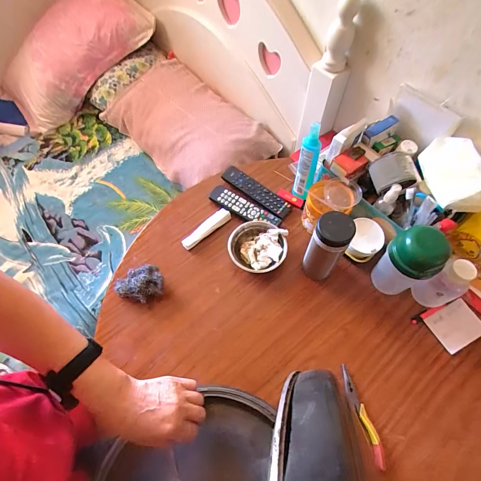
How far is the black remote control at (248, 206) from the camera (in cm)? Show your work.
Edges: (213, 188), (277, 226)
Real size across the line of sight: about 18.1 cm
Size in the image = sqrt((277 - 213)^2 + (226 - 188)^2) = 74 px
Focal length: about 300 px
Distance = focal length * real size / size in the image = 300 * 18.1 / 74 = 73.4 cm
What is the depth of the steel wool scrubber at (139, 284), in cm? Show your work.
Edges: (113, 285), (164, 285)
Real size across the line of sight: about 10.7 cm
Size in the image = 164 - 113 = 51 px
Distance = focal length * real size / size in the image = 300 * 10.7 / 51 = 62.9 cm
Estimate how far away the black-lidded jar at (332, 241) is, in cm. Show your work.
Edges: (343, 213), (311, 279)
Real size across the line of sight: about 14.4 cm
Size in the image = sqrt((343 - 311)^2 + (279 - 213)^2) = 73 px
Distance = focal length * real size / size in the image = 300 * 14.4 / 73 = 59.2 cm
